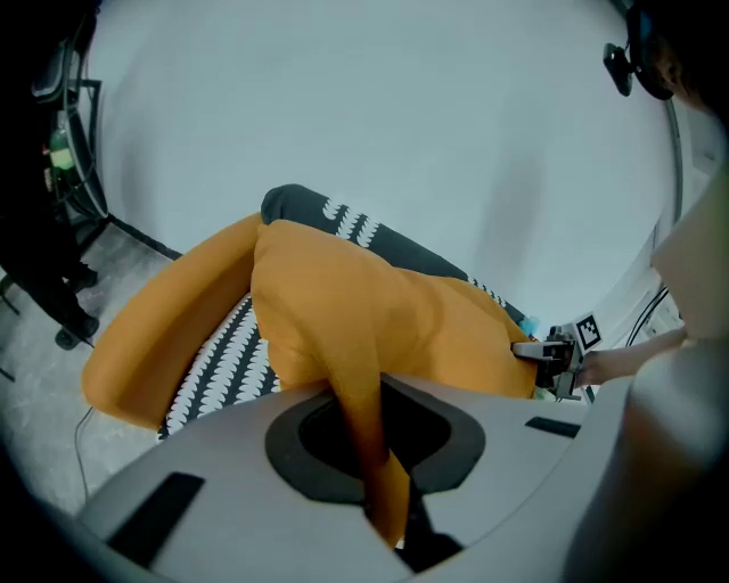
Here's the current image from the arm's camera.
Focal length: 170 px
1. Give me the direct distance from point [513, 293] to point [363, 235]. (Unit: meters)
The distance is about 0.777 meters.
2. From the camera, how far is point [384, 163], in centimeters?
Depth: 43.8 centimeters.
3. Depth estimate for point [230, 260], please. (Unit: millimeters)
Looks like 330 millimeters.
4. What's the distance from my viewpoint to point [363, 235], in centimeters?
Depth: 52.1 centimeters.
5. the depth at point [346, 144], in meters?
That's 0.405 meters.
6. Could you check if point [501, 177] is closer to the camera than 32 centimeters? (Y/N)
N
